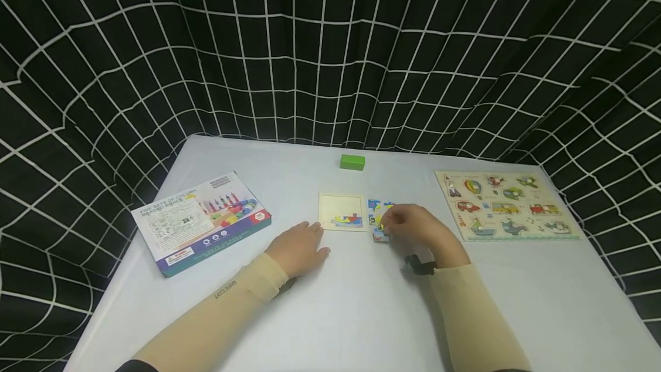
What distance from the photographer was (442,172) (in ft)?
2.477

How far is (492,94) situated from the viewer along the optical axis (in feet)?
2.159

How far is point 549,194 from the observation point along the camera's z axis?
0.750 metres

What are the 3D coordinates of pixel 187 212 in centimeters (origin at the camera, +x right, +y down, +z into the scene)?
(-28.8, 6.0, 55.0)

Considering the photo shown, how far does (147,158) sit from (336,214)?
1.563ft

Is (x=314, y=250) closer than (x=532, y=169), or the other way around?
(x=314, y=250)

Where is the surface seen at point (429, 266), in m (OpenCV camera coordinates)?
(0.171, 0.154, 0.487)

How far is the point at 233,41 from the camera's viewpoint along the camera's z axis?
0.542 meters

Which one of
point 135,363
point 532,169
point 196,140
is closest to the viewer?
point 135,363

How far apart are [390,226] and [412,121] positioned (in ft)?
1.028

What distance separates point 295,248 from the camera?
46.3cm

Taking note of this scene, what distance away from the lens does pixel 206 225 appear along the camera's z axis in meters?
0.538

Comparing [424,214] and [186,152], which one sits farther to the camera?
[186,152]

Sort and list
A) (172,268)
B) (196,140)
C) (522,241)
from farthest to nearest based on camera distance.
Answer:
(196,140)
(522,241)
(172,268)

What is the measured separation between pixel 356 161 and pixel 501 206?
0.377 meters

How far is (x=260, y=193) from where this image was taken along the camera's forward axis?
0.623m

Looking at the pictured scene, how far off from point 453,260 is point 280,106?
0.519 metres

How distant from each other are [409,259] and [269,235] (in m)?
0.281

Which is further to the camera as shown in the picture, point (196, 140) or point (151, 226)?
point (196, 140)

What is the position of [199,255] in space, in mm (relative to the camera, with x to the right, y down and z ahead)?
(-244, 143, 508)

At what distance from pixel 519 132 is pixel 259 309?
0.745 meters

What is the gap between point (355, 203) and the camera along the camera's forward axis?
25.77 inches

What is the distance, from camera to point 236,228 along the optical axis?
0.547 meters
